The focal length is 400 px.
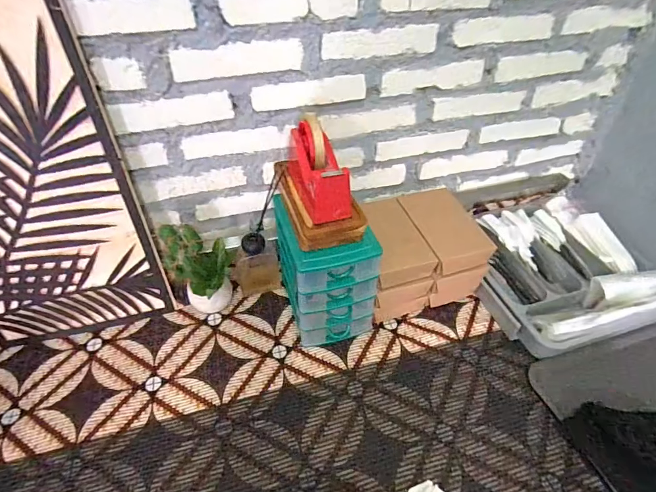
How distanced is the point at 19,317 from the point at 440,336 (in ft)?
2.482

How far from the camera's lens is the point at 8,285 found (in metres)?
0.657

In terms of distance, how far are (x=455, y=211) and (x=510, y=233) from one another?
6.78 inches

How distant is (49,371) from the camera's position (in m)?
0.691

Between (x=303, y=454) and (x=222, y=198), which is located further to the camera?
(x=222, y=198)

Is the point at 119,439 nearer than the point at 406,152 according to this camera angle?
Yes

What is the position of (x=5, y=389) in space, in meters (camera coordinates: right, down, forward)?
(-0.540, 0.240, 0.666)

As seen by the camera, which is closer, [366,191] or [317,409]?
[317,409]

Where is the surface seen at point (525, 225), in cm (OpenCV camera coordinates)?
(43.1, -4.4, 87.0)

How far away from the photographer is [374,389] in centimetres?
65.4

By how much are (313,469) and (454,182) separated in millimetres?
642

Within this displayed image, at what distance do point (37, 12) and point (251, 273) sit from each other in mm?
487

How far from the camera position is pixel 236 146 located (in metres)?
0.676

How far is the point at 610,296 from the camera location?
2.323ft

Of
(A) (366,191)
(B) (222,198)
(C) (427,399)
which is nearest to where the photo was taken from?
(C) (427,399)

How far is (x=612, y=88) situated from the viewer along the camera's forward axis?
83.2 centimetres

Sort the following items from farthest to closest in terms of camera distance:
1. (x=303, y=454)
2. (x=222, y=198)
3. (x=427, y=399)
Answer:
(x=222, y=198), (x=427, y=399), (x=303, y=454)

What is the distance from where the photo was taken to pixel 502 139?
2.764ft

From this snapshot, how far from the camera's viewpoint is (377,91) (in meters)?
0.683

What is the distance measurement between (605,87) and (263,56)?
71.2 cm

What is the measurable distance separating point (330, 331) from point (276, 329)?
0.108 metres

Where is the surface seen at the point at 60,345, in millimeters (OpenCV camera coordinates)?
(-487, 182, 725)

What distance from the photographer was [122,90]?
56.7 centimetres
